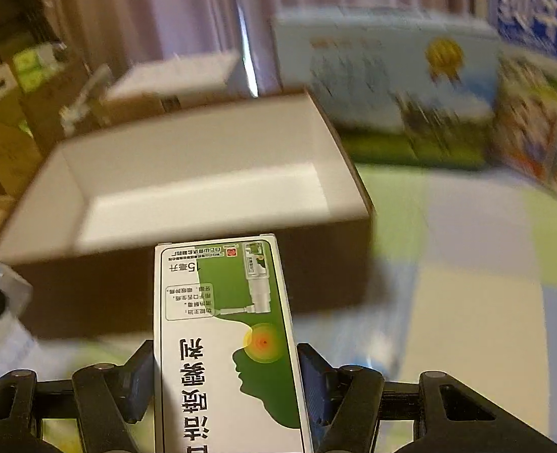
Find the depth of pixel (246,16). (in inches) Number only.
50.3
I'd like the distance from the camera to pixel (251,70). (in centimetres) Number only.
141.5
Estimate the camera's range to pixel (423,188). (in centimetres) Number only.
47.2
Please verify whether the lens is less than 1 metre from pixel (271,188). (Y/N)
Y.
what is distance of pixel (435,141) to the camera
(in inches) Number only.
18.3
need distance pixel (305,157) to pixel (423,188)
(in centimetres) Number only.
16.5
